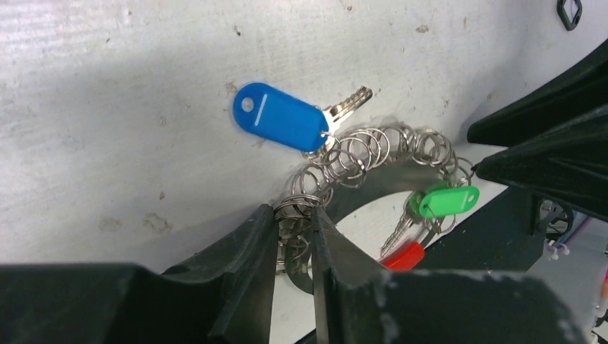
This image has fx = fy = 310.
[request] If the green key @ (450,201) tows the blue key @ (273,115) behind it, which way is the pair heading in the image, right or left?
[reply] right
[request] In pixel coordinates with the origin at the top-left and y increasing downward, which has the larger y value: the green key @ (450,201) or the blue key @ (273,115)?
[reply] the green key
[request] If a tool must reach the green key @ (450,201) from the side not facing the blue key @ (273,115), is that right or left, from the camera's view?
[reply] right
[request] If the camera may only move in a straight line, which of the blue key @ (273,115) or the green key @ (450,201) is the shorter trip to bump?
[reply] the blue key
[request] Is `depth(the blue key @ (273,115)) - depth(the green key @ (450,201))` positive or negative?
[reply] negative
